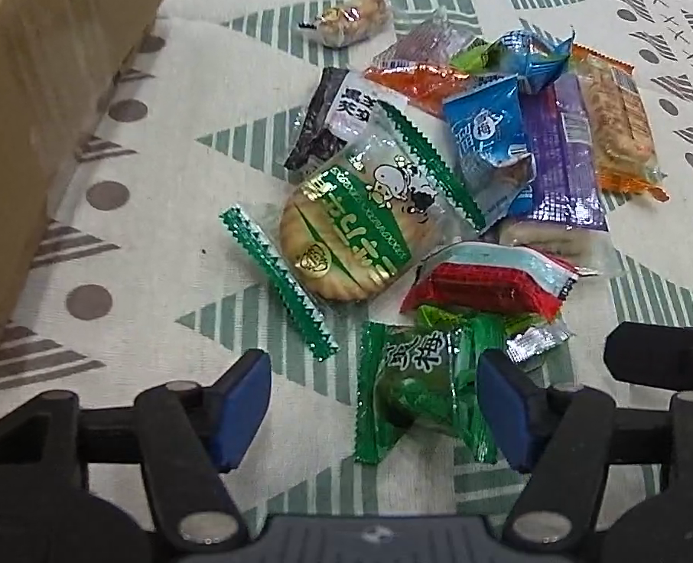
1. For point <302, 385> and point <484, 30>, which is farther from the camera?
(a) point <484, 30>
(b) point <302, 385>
a
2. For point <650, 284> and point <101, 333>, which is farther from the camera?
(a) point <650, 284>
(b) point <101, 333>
a
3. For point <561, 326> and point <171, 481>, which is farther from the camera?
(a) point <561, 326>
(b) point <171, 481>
a
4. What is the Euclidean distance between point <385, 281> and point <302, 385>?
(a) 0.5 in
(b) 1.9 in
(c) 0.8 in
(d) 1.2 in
b
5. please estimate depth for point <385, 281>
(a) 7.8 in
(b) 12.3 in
a
